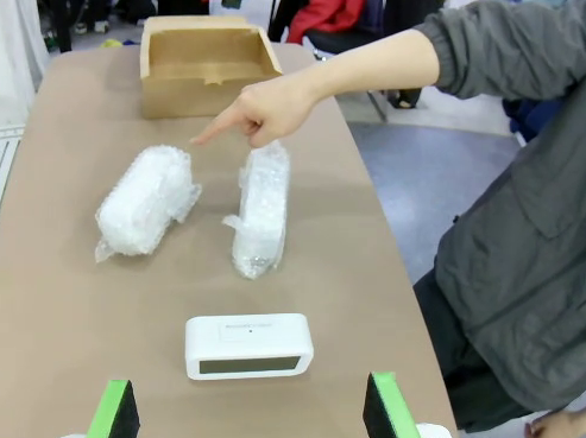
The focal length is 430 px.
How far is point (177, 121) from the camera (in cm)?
73.3
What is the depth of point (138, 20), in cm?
262.7
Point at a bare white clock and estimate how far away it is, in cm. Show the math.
Position in the image: (250, 346)
Edges: (185, 348), (311, 344)
Size in pixels = sqrt((311 - 185)**2 + (348 - 344)**2) = 126 px
Physical size ~ 13.1 cm
Depth = focal length * physical size / size in pixels = 430 * 13.1 / 126 = 44.7 cm
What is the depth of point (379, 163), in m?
2.128
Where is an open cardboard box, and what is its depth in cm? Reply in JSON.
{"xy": [205, 49], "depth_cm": 82.0}
